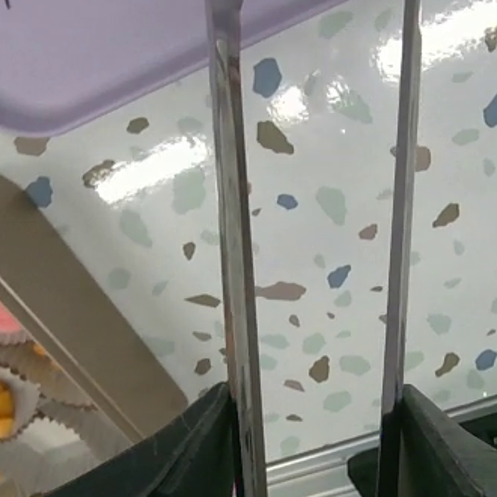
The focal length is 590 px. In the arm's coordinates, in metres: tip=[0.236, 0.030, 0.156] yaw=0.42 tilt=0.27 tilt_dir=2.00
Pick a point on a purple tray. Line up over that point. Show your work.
Purple tray: pixel (42, 42)
Going straight down, the gripper lands at: (318, 178)
Error right in the image: about -0.110 m
Error up in the image: about 0.059 m
Image right, in the arm's axes = (cos(yaw), sin(yaw)) = (cos(0.42), sin(0.42)) = (0.913, 0.408)
Image up, in the arm's axes = (-sin(yaw), cos(yaw)) = (-0.408, 0.913)
Move = error right * image right + error up * image up = -0.110 * (0.913, 0.408) + 0.059 * (-0.408, 0.913) = (-0.125, 0.009) m
New position = tip + move = (0.236, 0.030) + (-0.125, 0.009) = (0.111, 0.039) m
Distance to move = sqrt((-0.125)^2 + 0.009^2) = 0.125 m
Lined up to begin with (within 0.02 m)? 0.125 >= 0.02, so no
